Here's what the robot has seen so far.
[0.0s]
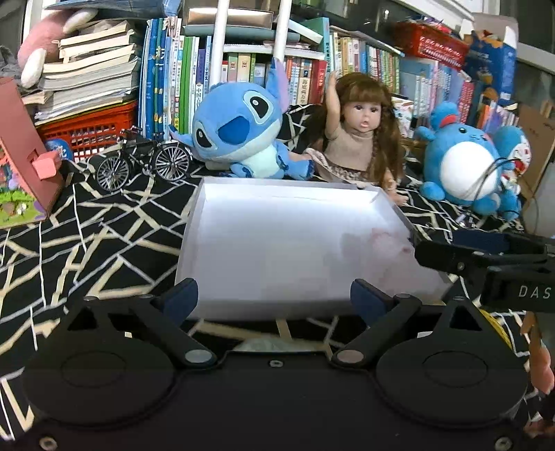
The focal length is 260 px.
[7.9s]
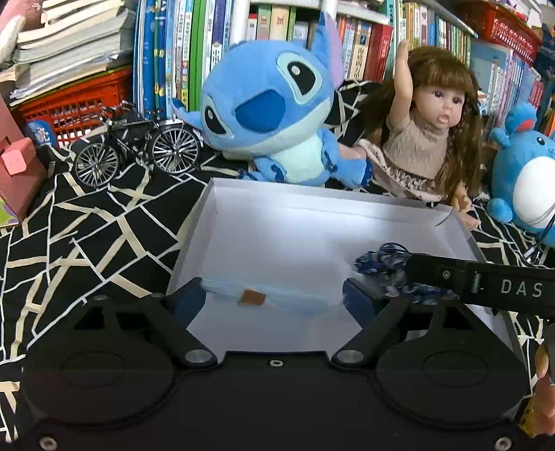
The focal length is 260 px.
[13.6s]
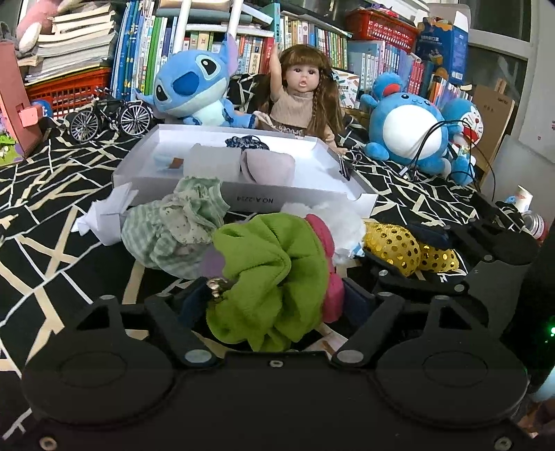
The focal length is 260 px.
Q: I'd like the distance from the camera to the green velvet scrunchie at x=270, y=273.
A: 12.2 cm
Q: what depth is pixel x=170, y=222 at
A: 15.8 cm
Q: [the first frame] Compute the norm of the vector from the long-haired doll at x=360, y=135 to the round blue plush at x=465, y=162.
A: 24.3 cm
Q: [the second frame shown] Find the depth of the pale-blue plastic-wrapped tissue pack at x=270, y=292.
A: 20.0 cm
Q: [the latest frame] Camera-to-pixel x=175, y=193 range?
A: 15.8 cm
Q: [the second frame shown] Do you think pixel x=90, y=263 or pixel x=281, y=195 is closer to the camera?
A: pixel x=90, y=263
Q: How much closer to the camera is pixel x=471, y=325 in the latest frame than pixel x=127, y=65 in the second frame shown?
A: 19.2 cm
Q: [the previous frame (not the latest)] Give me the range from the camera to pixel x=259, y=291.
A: 19.9 cm
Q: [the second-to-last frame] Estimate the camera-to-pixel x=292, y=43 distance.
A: 22.0 cm
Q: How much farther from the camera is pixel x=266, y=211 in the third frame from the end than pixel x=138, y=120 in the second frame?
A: 9.3 cm
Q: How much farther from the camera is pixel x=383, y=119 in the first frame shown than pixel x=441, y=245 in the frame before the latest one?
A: 15.6 cm
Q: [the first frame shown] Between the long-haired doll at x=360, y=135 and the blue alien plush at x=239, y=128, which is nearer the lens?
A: the blue alien plush
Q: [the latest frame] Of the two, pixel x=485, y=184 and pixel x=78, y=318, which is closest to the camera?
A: pixel x=78, y=318
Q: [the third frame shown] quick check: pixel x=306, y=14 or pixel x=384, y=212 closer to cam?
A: pixel x=384, y=212
